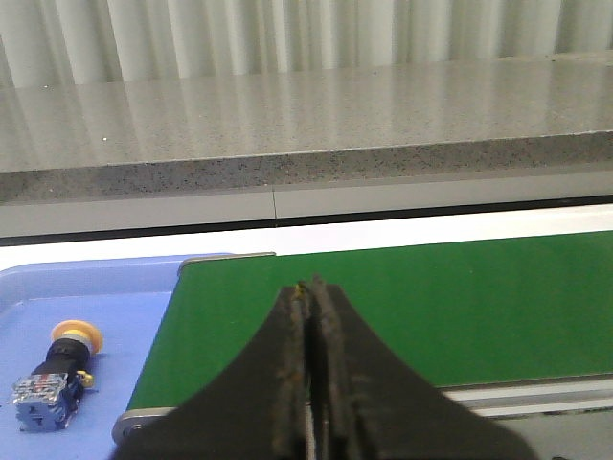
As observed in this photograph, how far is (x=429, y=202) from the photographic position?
1.911 ft

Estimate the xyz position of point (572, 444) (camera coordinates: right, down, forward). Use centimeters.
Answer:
(15.7, 13.9, 28.0)

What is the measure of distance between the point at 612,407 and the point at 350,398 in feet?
0.844

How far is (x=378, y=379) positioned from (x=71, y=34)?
45.44 inches

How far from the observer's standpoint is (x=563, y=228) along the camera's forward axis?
0.511 m

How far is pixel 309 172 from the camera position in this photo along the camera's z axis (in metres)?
0.554

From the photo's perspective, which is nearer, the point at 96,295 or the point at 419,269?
the point at 419,269

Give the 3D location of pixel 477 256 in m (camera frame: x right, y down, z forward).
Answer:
(0.130, 0.036, 0.361)

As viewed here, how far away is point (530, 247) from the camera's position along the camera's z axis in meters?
0.367

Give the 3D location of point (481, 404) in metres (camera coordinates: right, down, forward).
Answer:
(0.091, 0.102, 0.247)

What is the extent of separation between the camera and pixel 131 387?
0.354 metres

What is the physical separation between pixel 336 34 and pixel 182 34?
13.24 inches

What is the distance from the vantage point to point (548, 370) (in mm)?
254

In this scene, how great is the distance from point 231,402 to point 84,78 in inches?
45.40

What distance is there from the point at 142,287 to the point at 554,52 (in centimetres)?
105.8

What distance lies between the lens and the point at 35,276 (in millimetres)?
461

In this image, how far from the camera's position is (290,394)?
71 millimetres

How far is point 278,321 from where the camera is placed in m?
0.099

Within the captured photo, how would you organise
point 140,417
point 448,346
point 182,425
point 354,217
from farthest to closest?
point 354,217
point 448,346
point 140,417
point 182,425

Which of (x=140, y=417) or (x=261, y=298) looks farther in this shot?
(x=261, y=298)

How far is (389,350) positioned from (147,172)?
19.89 inches

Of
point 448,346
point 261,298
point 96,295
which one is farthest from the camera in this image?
point 96,295

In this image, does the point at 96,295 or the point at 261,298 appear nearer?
the point at 261,298
